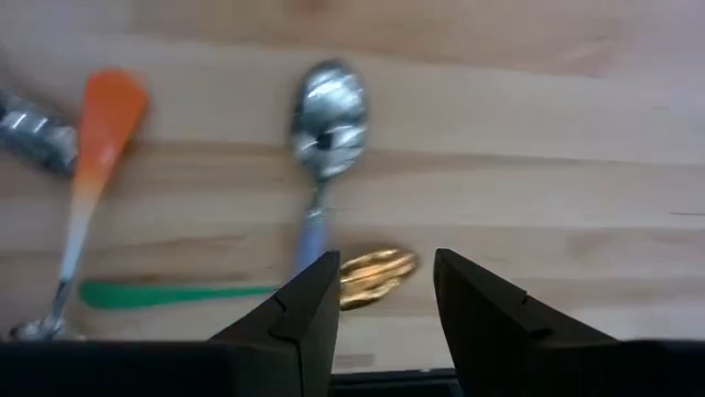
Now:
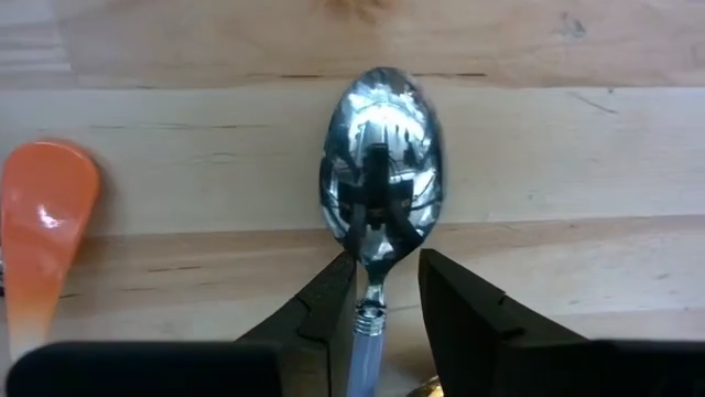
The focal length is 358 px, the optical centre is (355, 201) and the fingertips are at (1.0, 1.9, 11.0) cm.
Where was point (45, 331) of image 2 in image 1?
[94, 205]
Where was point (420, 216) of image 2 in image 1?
[353, 152]
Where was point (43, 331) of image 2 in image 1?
[93, 205]
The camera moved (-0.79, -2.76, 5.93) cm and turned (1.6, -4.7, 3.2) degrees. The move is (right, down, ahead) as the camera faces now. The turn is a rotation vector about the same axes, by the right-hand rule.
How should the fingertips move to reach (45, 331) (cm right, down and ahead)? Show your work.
Same point in image 1: (94, 205)
Lens distortion: small
Corrected for the turn = (94, 205) rotated by (-1.6, 4.7, -3.2) degrees = (137, 228)
Parallax in y = 228 - 331 = -103 px
Pixels from centre = 228 - 201 = 27 px
Depth = (focal length * move down - pixels from centre * move ahead) / parallax = (358 * (-2.76) - 27 * 5.93) / (-103) = (-988.08 - 160.11) / (-103) = -1148.19 / (-103) = 11.1 cm
Right of the camera = (x - centre x) * depth / focal length = (45 - 355) * 11.1 / 358 = -9.6 cm
Down from the camera = (y - centre y) * depth / focal length = (331 - 201) * 11.1 / 358 = 4.0 cm
From the fingertips = (right, down, depth) - fingertips = (-9.6, 4.0, 11.1) - (1.0, 1.9, 11.0) = (-10.6, 2.1, 0.1) cm
Would the fingertips close on that exact spot? no
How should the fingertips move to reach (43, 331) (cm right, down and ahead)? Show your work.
Same point in image 1: (93, 205)
Lens distortion: small
Corrected for the turn = (93, 205) rotated by (-1.6, 4.7, -3.2) degrees = (136, 228)
Parallax in y = 228 - 331 = -103 px
Pixels from centre = 228 - 201 = 27 px
Depth = (focal length * move down - pixels from centre * move ahead) / parallax = (358 * (-2.76) - 27 * 5.93) / (-103) = (-988.08 - 160.11) / (-103) = -1148.19 / (-103) = 11.1 cm
Right of the camera = (x - centre x) * depth / focal length = (43 - 355) * 11.1 / 358 = -9.7 cm
Down from the camera = (y - centre y) * depth / focal length = (331 - 201) * 11.1 / 358 = 4.0 cm
From the fingertips = (right, down, depth) - fingertips = (-9.7, 4.0, 11.1) - (1.0, 1.9, 11.0) = (-10.7, 2.1, 0.1) cm
Would the fingertips close on that exact spot? no
